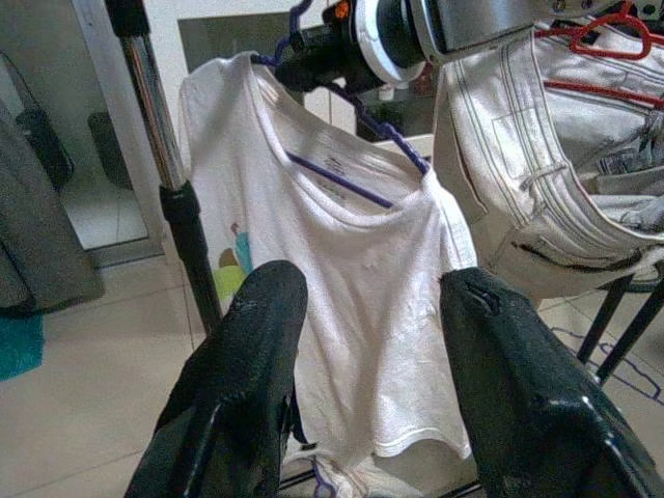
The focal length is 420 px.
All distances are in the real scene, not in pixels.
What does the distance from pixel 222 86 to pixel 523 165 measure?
1.022 ft

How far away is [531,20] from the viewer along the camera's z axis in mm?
246

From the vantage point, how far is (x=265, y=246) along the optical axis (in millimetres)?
430

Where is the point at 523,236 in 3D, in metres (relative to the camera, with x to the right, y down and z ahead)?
(0.197, -0.013, 0.443)

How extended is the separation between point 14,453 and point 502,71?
111.8 centimetres

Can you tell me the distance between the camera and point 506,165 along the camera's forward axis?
1.472 feet

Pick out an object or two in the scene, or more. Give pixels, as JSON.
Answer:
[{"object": "purple hanger", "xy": [355, 189]}]

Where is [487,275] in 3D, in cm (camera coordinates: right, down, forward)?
(3.1, 0.6, 8.8)

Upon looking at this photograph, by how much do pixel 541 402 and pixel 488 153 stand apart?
0.44 metres

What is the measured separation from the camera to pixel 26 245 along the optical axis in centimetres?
100.2

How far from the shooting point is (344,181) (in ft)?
1.16

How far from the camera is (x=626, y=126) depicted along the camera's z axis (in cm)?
49.0

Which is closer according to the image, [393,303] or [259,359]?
[259,359]

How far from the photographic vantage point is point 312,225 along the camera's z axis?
1.230ft

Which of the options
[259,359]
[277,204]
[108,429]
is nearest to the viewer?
[259,359]

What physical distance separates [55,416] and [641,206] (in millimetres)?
1125

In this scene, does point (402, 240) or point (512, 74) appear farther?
point (512, 74)

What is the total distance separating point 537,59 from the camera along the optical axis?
1.537 feet
